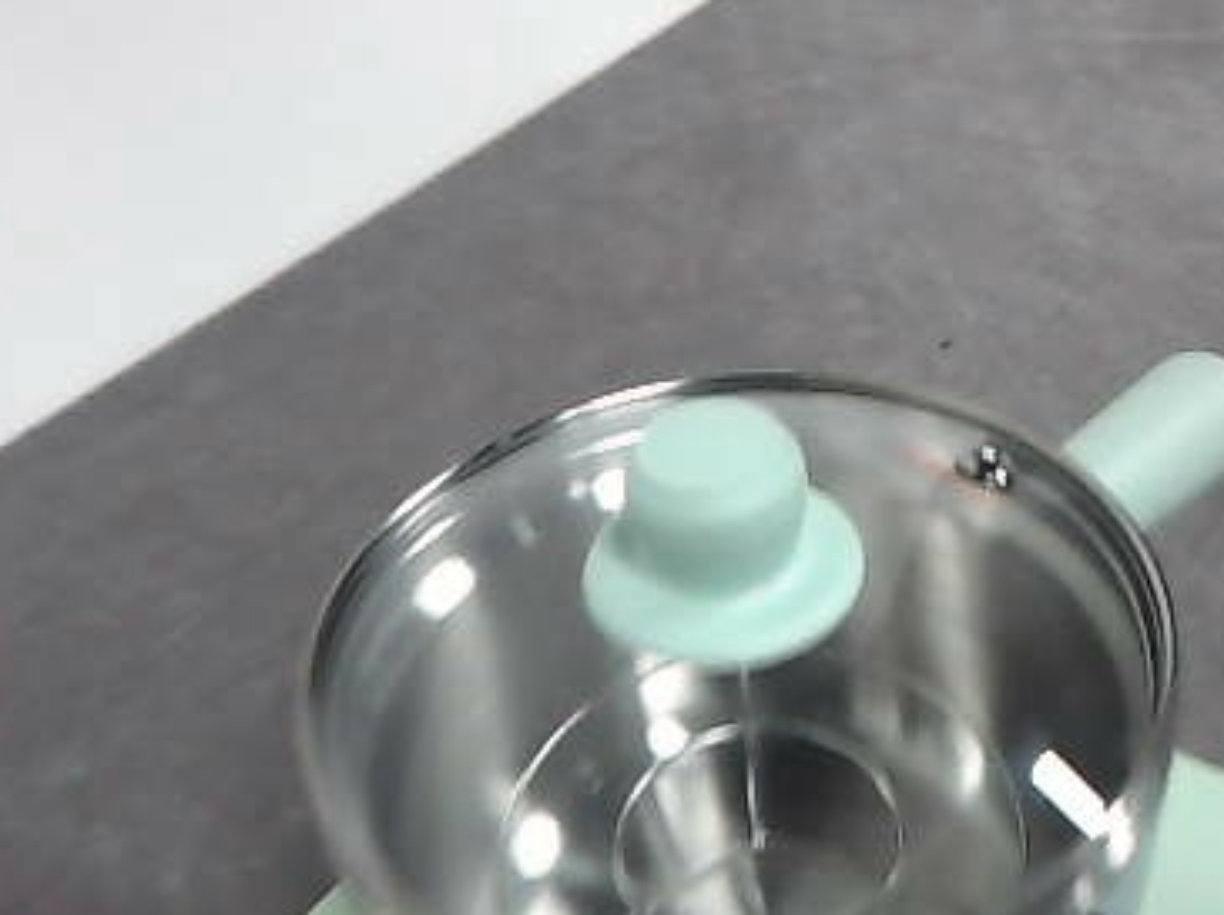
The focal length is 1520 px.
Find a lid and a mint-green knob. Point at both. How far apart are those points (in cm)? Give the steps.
Lid: pixel (669, 789), depth ≈ 34.4 cm
Mint-green knob: pixel (729, 564), depth ≈ 25.1 cm
Difference in the image plane ≈ 5.0 cm
Depth difference = 34.4 - 25.1 = 9.3 cm
Straight-line distance = √(difference in the image plane² + depth difference²) = √(5.0² + 9.3²) = 10.6 cm
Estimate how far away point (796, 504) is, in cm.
25.3
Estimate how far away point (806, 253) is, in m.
0.646
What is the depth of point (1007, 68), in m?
0.754
